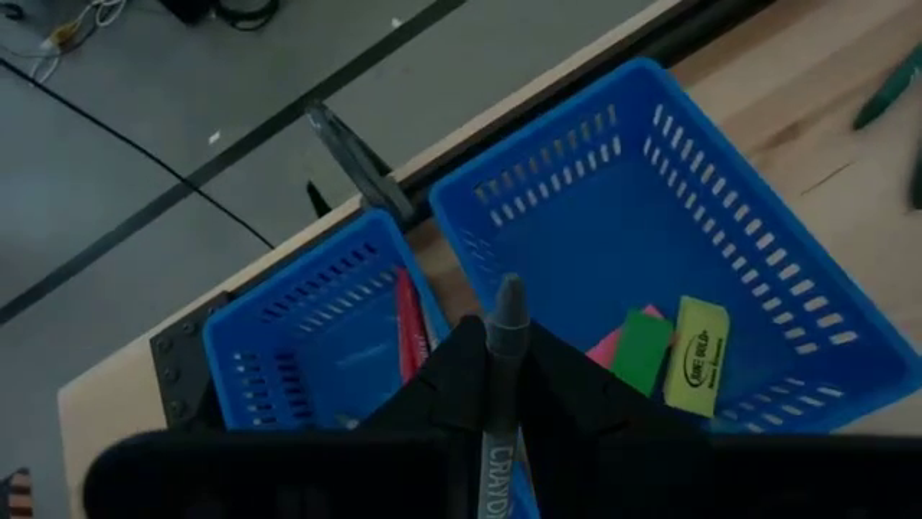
**Question:** Which way, left or right, should the yellow eraser be dragged across the image to reach the grey crayon?
**Answer:** left

**Question:** Toward the grey crayon: does the yellow eraser go closer to the camera or farther from the camera?
**Answer:** closer

**Question:** The yellow eraser narrower than 1.8 inches? (Y/N)
**Answer:** Y

